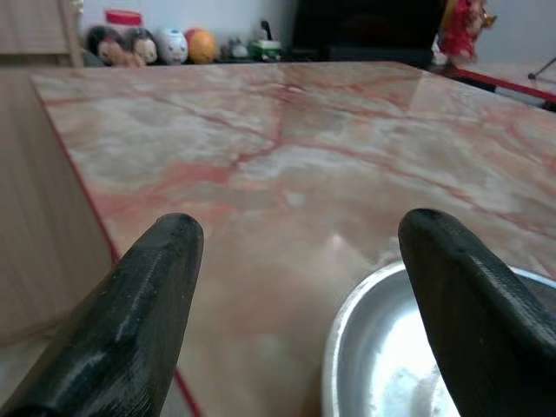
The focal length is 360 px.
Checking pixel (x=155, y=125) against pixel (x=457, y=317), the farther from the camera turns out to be pixel (x=155, y=125).
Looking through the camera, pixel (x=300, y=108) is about five hundred seventeen millimetres away.
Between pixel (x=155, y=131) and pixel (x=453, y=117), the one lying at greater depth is pixel (x=453, y=117).
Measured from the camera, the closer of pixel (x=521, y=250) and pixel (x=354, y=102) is pixel (x=521, y=250).
